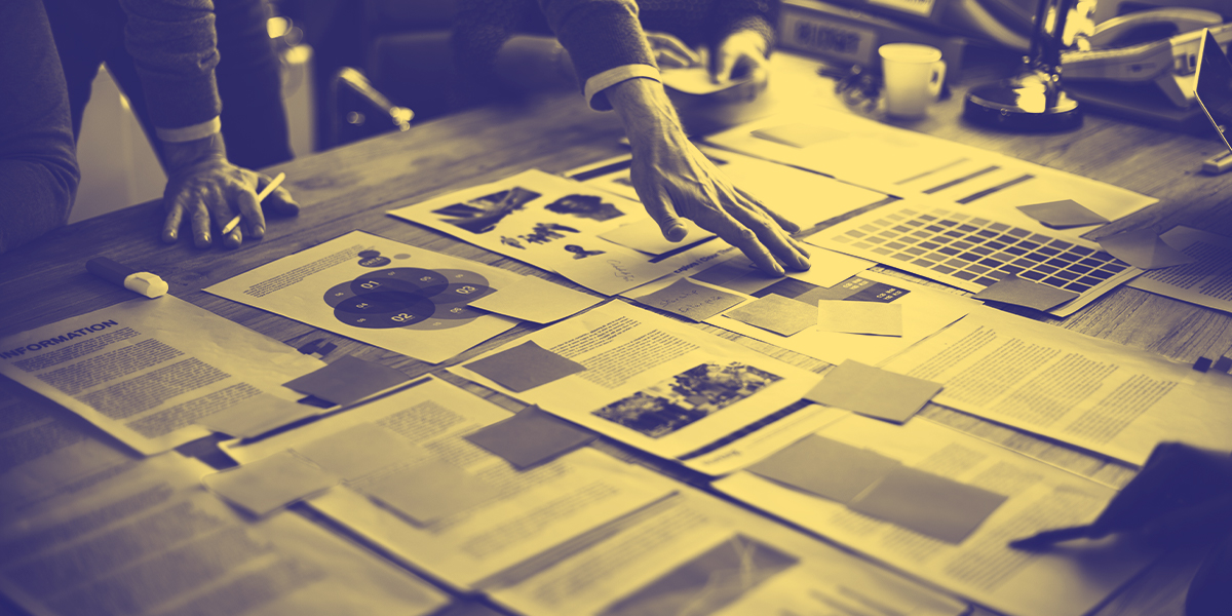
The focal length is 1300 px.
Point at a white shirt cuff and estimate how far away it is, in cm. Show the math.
Location: (612, 80)
Endpoints: (586, 97), (651, 66)
Span in the image = sqrt((651 - 586)**2 + (97 - 66)**2) = 72 px
Actual span ~ 6.7 cm
Depth = focal length * actual span / span in the image = 1300 * 6.7 / 72 = 121.0 cm
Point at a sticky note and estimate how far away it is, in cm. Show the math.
Location: (928, 504)
Endpoints: (856, 497), (994, 510)
Span in the image = sqrt((994 - 856)**2 + (510 - 497)**2) = 139 px
Actual span ~ 8.7 cm
Depth = focal length * actual span / span in the image = 1300 * 8.7 / 139 = 81.4 cm
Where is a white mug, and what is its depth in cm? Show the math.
Location: (911, 78)
Endpoints: (910, 118), (912, 43)
Span in the image = sqrt((912 - 910)**2 + (118 - 43)**2) = 75 px
Actual span ~ 8.7 cm
Depth = focal length * actual span / span in the image = 1300 * 8.7 / 75 = 150.8 cm
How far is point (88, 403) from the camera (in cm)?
90.4
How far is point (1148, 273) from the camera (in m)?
1.115
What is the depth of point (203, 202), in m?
1.193
